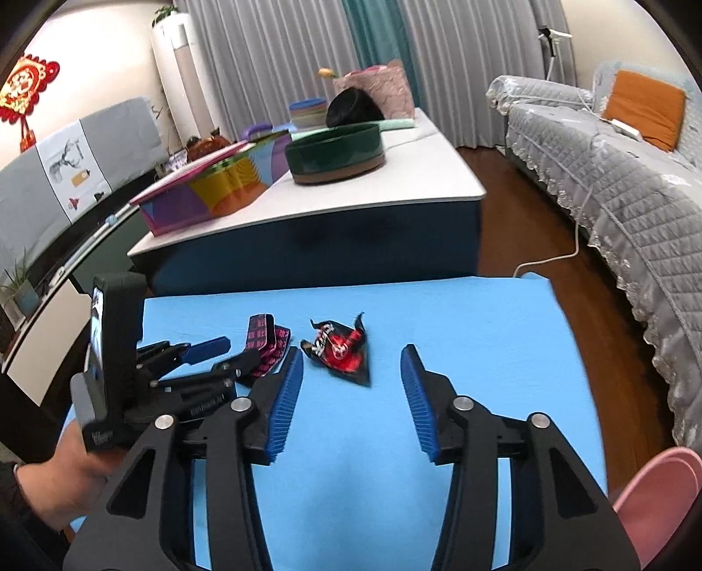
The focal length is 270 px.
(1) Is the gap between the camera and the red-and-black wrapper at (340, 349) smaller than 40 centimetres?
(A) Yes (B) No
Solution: A
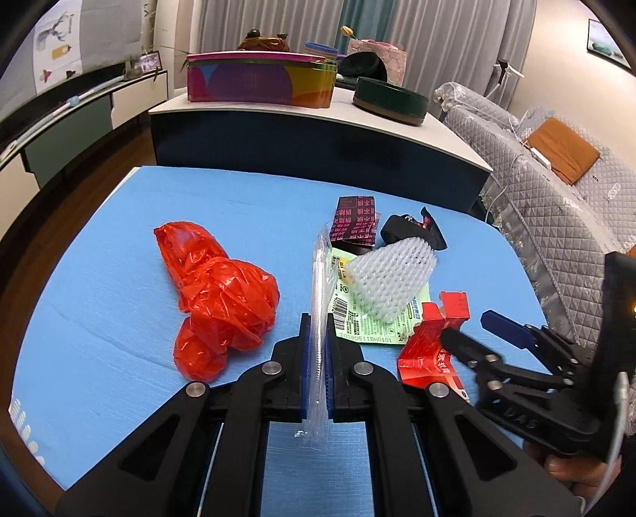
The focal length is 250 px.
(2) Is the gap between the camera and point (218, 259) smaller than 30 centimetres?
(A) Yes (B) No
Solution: A
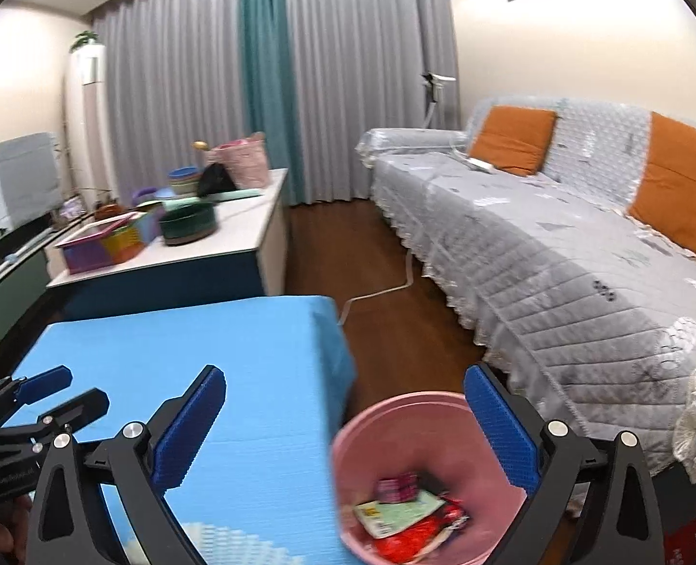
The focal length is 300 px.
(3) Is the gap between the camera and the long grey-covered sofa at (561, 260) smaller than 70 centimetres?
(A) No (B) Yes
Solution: B
